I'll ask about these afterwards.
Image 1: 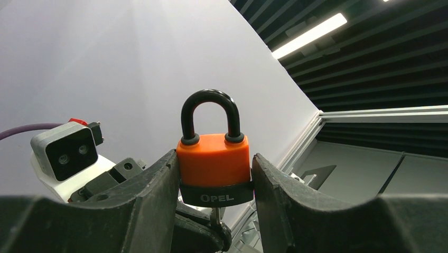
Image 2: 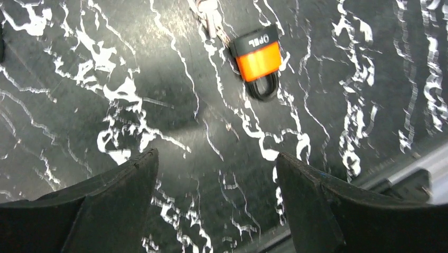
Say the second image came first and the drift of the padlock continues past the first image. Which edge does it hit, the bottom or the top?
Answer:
the bottom
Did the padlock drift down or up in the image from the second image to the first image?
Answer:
down
